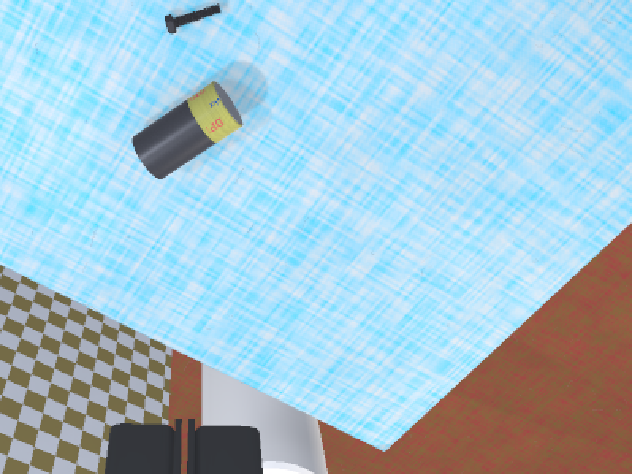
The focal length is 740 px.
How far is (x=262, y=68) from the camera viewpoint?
1.204 ft

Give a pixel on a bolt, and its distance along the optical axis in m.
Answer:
(190, 18), 0.343 m

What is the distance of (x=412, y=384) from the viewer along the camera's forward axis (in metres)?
0.487

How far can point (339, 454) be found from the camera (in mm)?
1389

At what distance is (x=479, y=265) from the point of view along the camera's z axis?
0.445m

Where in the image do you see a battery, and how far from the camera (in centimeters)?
(187, 130), 35.1 centimeters

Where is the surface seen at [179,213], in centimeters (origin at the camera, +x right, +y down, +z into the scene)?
(-7.5, -1.3, 40.2)

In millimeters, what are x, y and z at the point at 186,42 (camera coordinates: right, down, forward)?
(-63, -95, 354)

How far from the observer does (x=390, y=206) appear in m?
0.417

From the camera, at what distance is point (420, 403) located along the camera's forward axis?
19.56 inches

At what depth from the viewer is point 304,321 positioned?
45.1cm

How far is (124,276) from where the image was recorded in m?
0.418
